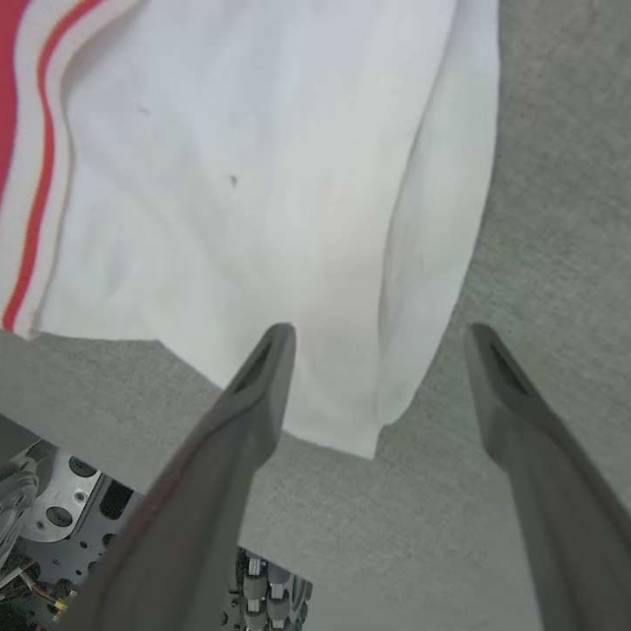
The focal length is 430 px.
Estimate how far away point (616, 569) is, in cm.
5.7
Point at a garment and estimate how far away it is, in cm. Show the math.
Location: (261, 195)
Edges: (16, 83), (472, 245)
Size in pixels = √((472 − 16)² + (245 − 83)²) = 484 px
Real size ≈ 12.9 cm
Depth = focal length × real size ÷ size in pixels = 430 × 12.9 ÷ 484 = 11.5 cm
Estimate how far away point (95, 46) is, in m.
0.11
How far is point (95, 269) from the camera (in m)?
0.13
